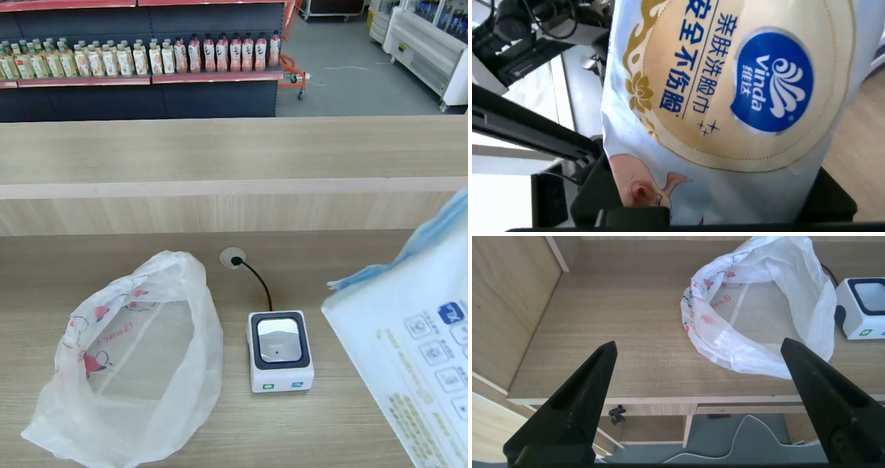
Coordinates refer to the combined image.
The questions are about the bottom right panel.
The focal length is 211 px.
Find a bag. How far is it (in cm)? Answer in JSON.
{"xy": [763, 307], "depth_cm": 45.0}
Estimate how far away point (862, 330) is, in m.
0.393
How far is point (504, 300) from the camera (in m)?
0.324
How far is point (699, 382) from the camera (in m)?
0.355
